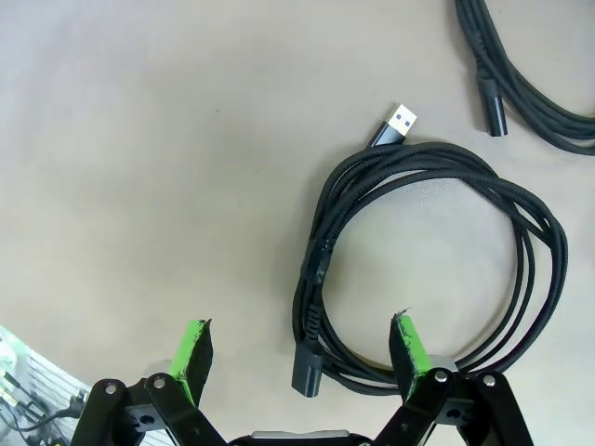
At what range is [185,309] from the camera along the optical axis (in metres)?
0.200

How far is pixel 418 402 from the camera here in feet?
0.266

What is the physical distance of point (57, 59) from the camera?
147mm

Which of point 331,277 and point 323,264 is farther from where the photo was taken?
point 331,277

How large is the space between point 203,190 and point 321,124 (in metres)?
0.070

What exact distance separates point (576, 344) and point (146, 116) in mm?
365

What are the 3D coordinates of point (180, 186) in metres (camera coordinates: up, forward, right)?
(0.024, 0.173, -0.063)

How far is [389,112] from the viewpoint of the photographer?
158mm

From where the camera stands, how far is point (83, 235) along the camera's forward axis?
0.185 metres

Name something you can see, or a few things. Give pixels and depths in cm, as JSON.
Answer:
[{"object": "tan table", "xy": [140, 139], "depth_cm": 16.5}, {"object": "silver USB-A plug", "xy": [400, 120], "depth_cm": 15.6}, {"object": "black plug", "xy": [306, 374], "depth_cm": 17.5}]

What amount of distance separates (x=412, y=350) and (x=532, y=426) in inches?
11.81

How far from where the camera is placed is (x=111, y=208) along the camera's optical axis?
17.8cm

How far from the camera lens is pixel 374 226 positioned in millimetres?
178

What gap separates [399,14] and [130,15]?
0.142 m

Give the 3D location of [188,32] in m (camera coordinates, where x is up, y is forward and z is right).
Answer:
(0.101, 0.145, -0.056)

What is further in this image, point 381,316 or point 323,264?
point 381,316

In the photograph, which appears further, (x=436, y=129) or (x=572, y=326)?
(x=572, y=326)

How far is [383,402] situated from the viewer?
0.737ft
